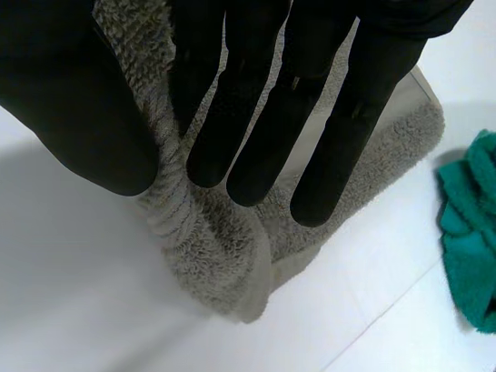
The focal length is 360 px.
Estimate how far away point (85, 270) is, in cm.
18.1
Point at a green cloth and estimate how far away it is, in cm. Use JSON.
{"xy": [470, 179], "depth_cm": 31.3}
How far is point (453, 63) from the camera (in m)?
0.403
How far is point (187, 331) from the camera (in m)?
0.202
